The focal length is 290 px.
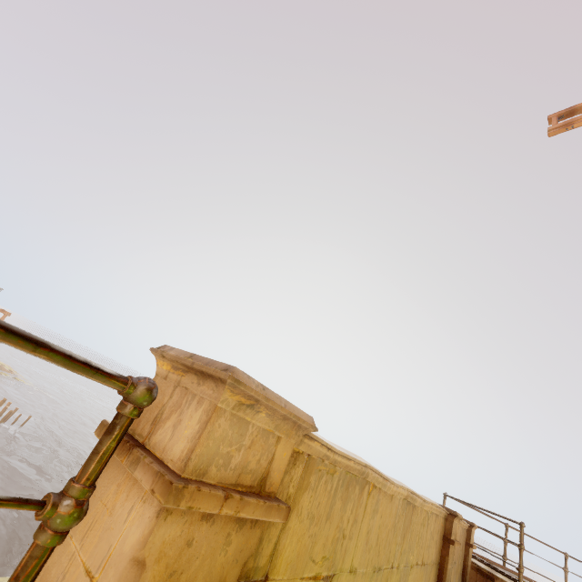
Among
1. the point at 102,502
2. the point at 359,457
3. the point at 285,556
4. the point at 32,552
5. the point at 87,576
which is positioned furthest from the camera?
the point at 359,457

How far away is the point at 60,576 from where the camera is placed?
35.5 inches

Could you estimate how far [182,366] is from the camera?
1148mm

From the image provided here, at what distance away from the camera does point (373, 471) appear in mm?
2197

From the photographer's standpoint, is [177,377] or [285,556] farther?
[285,556]

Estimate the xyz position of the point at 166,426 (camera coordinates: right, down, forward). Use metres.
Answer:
(-0.45, 0.49, 1.05)

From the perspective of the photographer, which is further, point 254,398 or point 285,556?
point 285,556

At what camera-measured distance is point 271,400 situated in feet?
3.63

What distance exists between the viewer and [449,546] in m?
4.16

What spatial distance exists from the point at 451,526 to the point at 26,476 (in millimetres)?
28668

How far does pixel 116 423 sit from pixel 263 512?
2.07 ft

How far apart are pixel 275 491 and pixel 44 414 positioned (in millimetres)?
50025

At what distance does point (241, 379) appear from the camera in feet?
3.30

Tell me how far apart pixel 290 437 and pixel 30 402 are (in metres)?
54.0

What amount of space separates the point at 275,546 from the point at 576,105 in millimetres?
13883

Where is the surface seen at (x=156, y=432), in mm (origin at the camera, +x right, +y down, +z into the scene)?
(-487, 514, 1058)

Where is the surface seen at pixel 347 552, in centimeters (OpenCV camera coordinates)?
(38, 176, 196)

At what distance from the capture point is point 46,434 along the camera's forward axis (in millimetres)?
30812

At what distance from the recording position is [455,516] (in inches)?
169

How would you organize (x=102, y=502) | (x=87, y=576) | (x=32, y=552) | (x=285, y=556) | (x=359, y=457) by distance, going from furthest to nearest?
(x=359, y=457) → (x=285, y=556) → (x=102, y=502) → (x=87, y=576) → (x=32, y=552)

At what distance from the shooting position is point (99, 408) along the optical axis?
57.8 m

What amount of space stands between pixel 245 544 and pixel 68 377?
334ft
